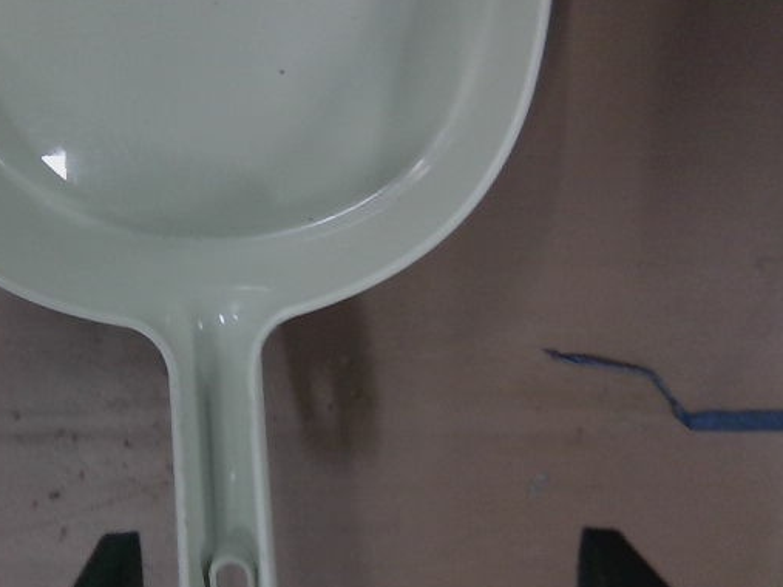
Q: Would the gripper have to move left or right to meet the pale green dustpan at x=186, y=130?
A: Left.
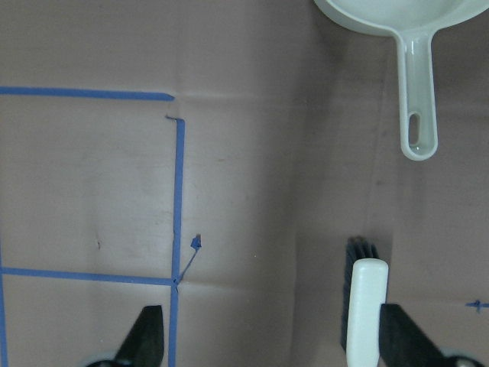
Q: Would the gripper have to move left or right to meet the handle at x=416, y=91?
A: Right.
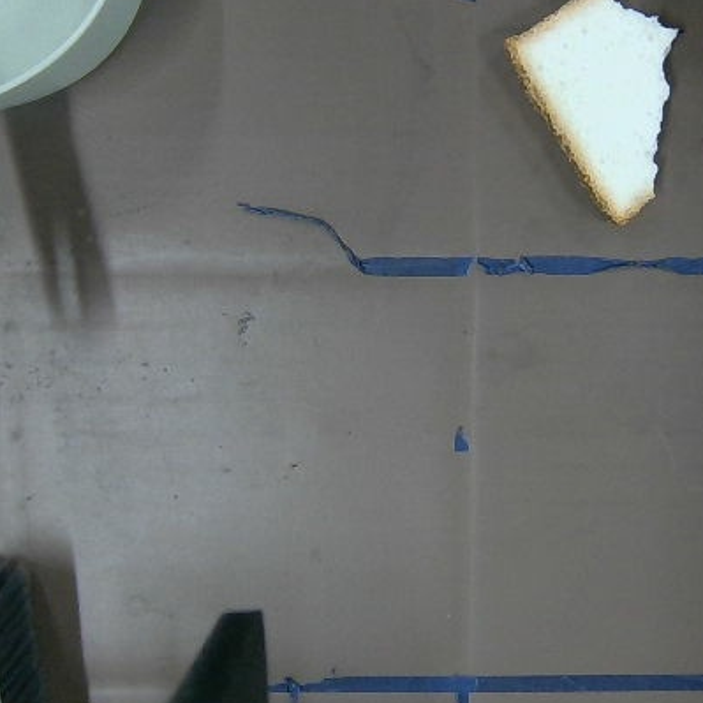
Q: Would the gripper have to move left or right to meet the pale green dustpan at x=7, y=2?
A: Left.
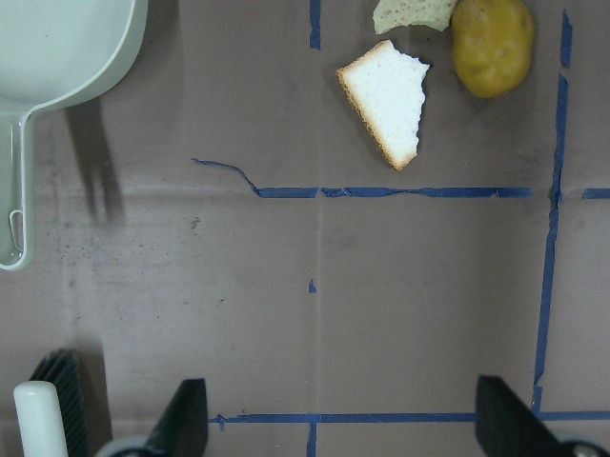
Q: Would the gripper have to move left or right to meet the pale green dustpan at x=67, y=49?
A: Left.
